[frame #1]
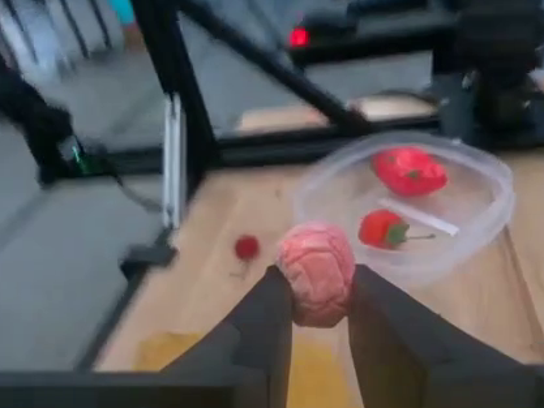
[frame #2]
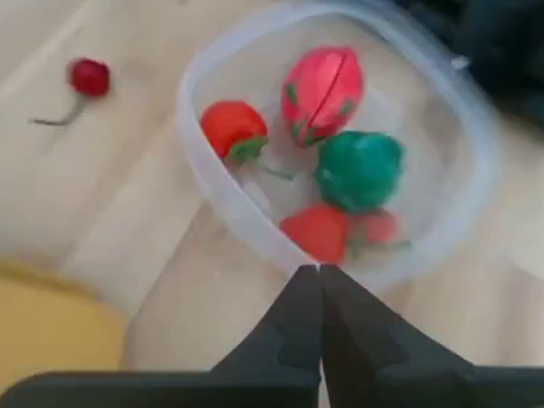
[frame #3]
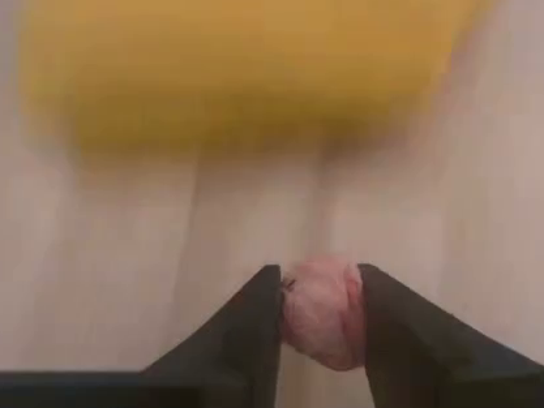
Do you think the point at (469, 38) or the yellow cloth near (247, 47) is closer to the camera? Of the point at (469, 38) and the yellow cloth near (247, 47), the shallower in depth is the yellow cloth near (247, 47).
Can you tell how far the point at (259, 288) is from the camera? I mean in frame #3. The point at (259, 288) has a depth from the camera of 0.088 meters.
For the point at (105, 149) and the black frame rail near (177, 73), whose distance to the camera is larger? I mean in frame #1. Out of the point at (105, 149) and the black frame rail near (177, 73), the one further from the camera is the point at (105, 149).
